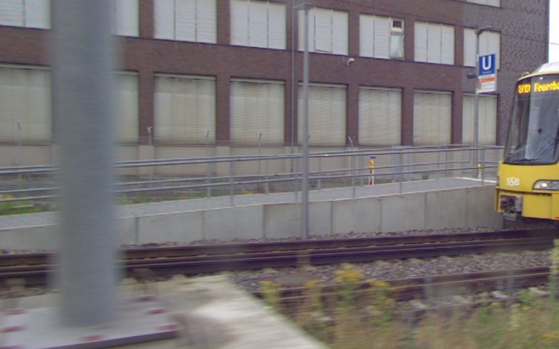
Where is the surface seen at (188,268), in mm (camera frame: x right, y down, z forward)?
(-1285, 1324, 9247)

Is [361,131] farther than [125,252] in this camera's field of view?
Yes

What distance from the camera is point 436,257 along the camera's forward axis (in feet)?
32.5

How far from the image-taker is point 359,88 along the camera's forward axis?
38.6m

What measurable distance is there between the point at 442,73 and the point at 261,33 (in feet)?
42.1

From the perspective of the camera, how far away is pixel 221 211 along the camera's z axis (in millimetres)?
12342

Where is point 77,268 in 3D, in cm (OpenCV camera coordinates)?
(-266, 122, 885)

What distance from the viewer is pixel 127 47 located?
111 ft

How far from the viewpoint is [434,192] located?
13949mm

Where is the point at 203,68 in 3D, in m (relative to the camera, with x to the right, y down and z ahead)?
(-4.08, -5.80, 35.46)

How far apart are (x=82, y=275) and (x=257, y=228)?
432cm

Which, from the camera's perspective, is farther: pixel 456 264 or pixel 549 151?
pixel 549 151

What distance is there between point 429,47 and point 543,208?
30157 mm

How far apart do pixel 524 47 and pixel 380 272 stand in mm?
39072

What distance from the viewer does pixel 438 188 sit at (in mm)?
13941

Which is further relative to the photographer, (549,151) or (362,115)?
(362,115)

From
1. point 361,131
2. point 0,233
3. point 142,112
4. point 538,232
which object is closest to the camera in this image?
point 0,233

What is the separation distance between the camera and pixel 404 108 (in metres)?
39.4

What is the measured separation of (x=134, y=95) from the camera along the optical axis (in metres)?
34.5

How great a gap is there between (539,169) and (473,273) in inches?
168

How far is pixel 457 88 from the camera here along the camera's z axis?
40558 millimetres

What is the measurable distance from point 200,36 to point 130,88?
4622mm

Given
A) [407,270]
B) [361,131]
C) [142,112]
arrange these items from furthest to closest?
[361,131] → [142,112] → [407,270]
